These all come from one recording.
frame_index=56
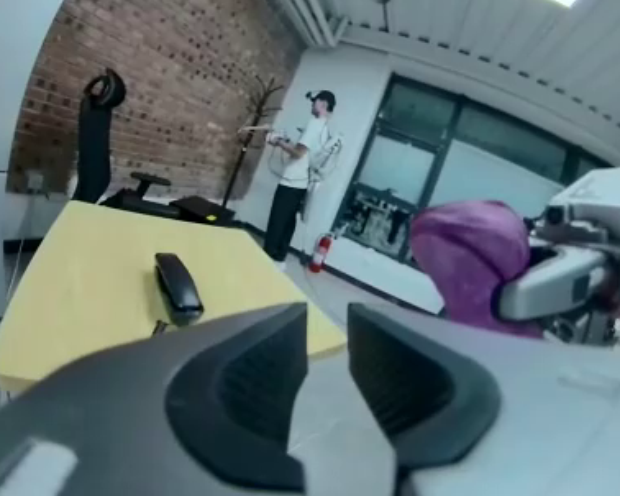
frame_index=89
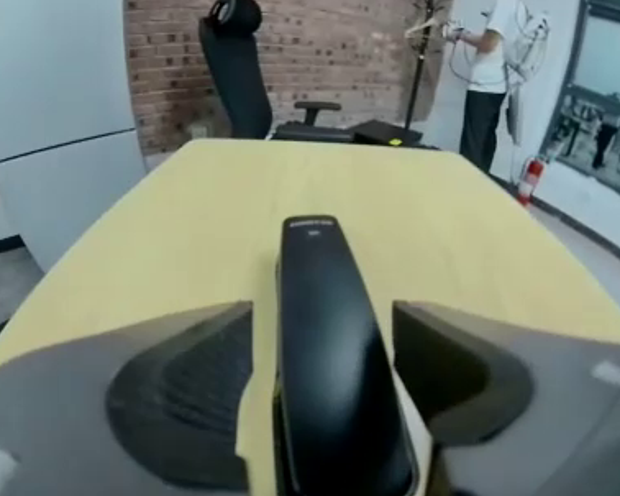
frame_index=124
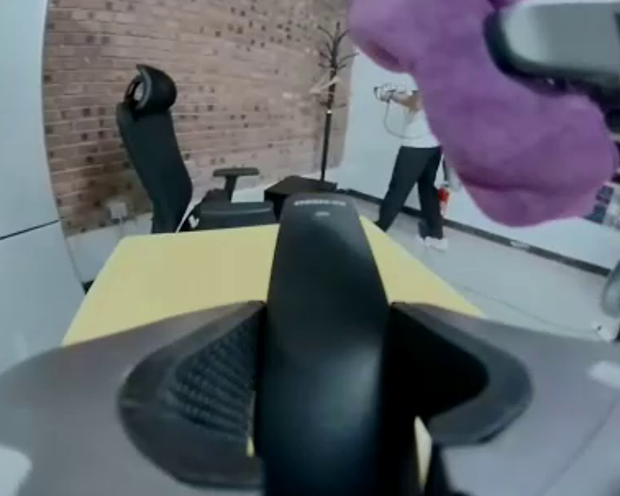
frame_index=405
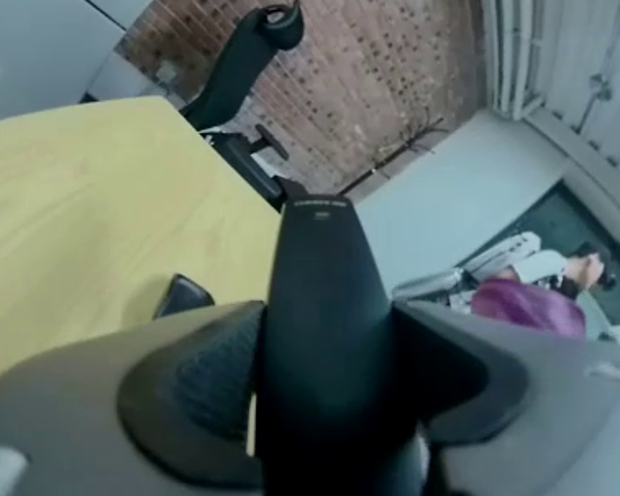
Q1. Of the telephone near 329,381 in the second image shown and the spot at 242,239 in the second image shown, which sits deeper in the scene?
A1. The spot at 242,239 in the second image shown.

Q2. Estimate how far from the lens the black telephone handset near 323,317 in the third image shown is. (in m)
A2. 0.10 metres.

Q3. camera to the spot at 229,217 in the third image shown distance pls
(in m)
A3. 0.78 metres.

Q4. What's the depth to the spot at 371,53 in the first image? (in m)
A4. 2.27 metres.

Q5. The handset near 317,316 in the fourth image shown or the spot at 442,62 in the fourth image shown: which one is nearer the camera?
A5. The handset near 317,316 in the fourth image shown.

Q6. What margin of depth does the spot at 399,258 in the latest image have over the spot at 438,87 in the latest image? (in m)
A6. 0.84 metres.

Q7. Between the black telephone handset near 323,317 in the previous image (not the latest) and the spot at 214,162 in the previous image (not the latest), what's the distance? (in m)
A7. 1.64 metres.

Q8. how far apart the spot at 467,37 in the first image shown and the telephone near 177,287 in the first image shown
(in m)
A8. 2.94 metres.

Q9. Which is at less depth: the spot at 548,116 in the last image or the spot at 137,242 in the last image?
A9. The spot at 137,242 in the last image.

